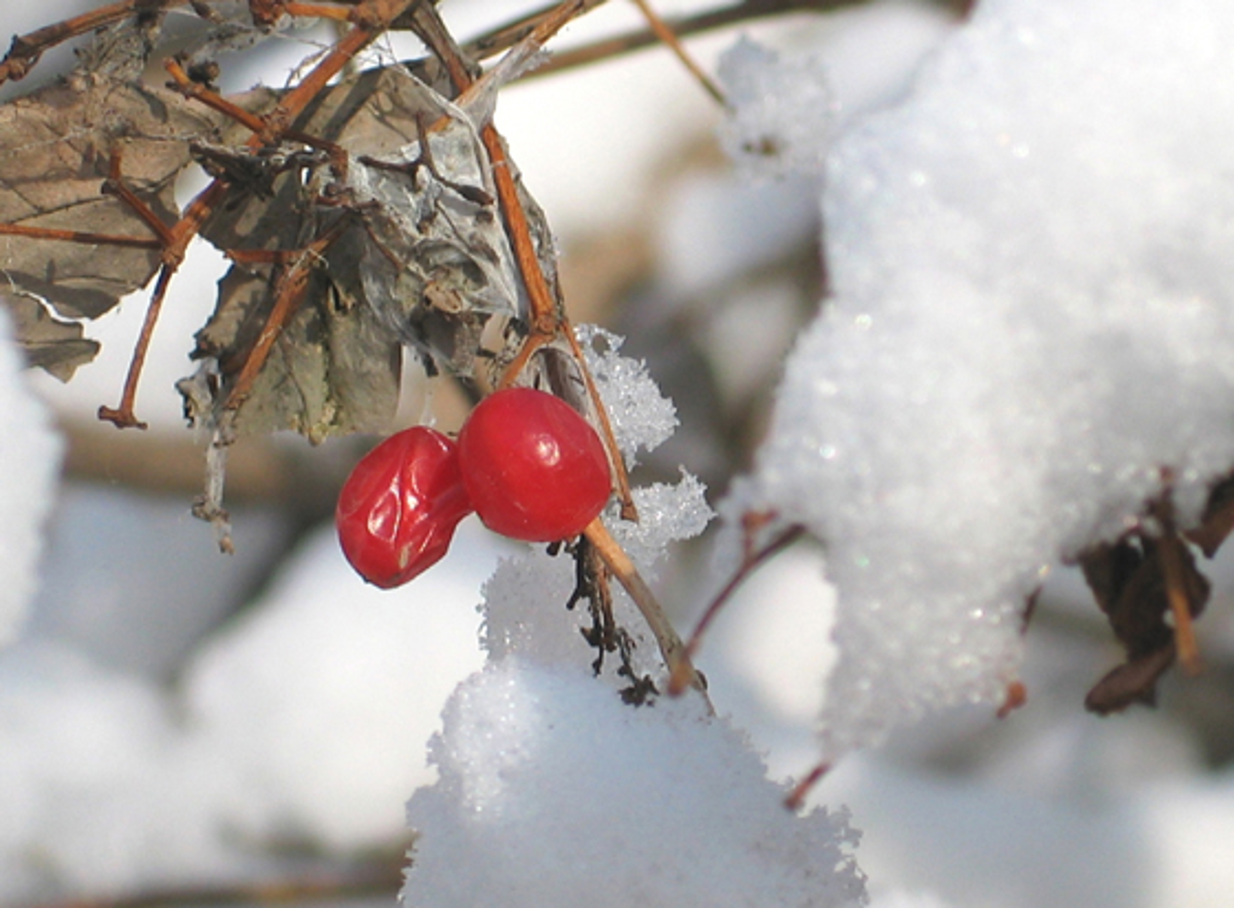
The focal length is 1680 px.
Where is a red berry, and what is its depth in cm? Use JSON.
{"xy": [402, 507], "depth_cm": 11.1}
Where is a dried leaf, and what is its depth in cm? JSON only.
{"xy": [371, 267], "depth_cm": 11.0}
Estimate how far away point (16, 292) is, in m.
0.115
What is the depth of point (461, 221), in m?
0.108
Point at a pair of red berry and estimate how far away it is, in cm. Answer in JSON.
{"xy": [468, 477], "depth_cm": 10.7}
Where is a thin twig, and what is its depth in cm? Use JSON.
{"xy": [644, 604], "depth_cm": 10.6}
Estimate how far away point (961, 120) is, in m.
0.091
